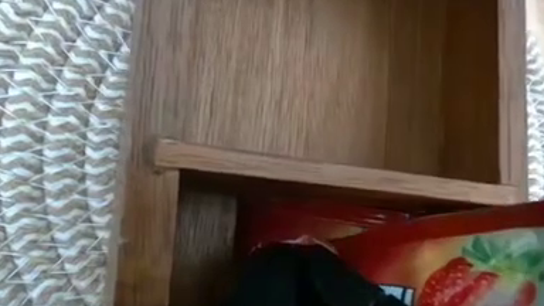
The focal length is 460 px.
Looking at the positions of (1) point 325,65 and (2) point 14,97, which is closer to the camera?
(2) point 14,97

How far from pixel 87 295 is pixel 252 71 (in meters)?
0.074

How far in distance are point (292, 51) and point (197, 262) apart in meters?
0.065

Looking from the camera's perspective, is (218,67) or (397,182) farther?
(218,67)

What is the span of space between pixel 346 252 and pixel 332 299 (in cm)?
2.9

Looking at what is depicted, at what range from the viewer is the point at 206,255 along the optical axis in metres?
0.114

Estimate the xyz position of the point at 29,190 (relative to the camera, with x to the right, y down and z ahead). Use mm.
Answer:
(-61, 9, 111)

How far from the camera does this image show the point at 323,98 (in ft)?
0.444

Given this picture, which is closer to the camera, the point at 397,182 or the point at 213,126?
the point at 397,182

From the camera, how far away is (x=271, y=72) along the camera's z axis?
13.1 centimetres

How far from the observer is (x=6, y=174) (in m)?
0.109

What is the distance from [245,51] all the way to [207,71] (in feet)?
0.042

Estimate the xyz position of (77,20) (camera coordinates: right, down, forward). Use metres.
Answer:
(-0.052, -0.035, 0.120)

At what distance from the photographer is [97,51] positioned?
12.1cm

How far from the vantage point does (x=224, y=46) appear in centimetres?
12.8

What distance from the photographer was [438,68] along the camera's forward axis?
129 millimetres

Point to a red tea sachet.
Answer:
(527, 278)

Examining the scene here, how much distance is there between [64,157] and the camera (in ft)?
0.377
